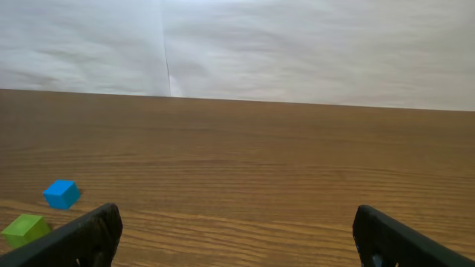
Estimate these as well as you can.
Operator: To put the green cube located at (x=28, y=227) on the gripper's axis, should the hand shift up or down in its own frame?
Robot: down
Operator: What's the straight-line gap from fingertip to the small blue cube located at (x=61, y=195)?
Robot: around 30.8 centimeters
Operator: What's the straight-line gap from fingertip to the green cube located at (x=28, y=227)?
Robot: around 28.7 centimeters
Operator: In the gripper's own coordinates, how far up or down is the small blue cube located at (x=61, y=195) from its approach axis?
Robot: 13.8 centimeters down
